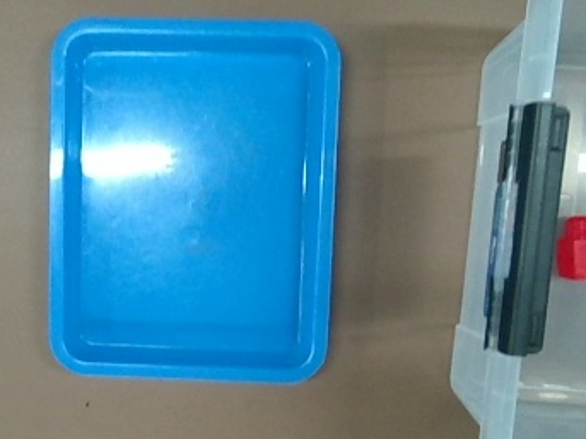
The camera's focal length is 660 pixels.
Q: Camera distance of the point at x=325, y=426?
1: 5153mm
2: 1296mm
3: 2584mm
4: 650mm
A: 4: 650mm
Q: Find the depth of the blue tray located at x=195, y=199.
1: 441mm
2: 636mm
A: 2: 636mm
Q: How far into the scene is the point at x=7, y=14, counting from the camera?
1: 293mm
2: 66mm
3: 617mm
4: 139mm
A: 3: 617mm
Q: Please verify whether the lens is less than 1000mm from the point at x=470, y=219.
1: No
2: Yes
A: 2: Yes
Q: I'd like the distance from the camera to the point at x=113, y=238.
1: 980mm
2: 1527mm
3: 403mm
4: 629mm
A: 4: 629mm
